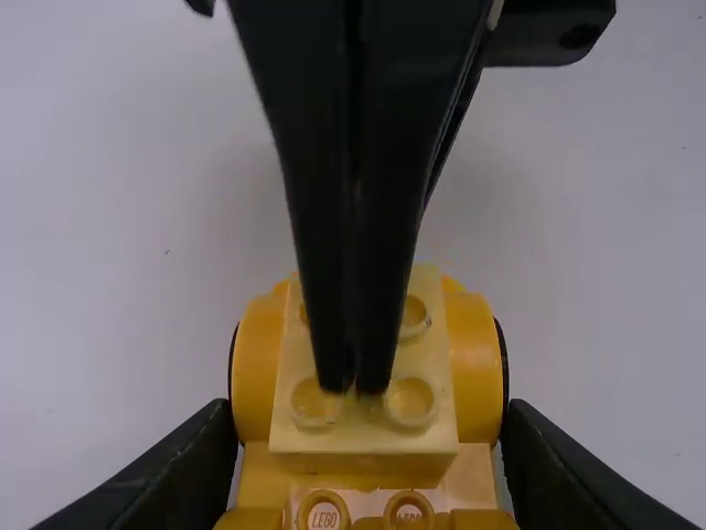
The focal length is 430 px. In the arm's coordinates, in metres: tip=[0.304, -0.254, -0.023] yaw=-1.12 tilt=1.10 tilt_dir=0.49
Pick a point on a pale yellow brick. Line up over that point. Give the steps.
Pale yellow brick: at (365, 441)
Going straight down, the gripper lands at: (364, 425)
Offset right in the image ≈ 0.002 m
Offset up in the image ≈ -0.010 m
Image right, in the arm's axes = (cos(yaw), sin(yaw)) = (cos(-1.12), sin(-1.12)) = (0.436, -0.900)
Image up, in the arm's axes = (-sin(yaw), cos(yaw)) = (0.900, 0.436)
Move = offset right × image right + offset up × image up = 0.002 × (0.436, -0.900) + (-0.010) × (0.900, 0.436) = (-0.008, -0.006) m
Goal = tip + move = (0.304, -0.254) + (-0.008, -0.006) = (0.296, -0.260) m
Distance to move = √((-0.008)² + (-0.006)²) = 0.010 m
Already lined up (within 0.02 m)? 0.010 < 0.02, so yes
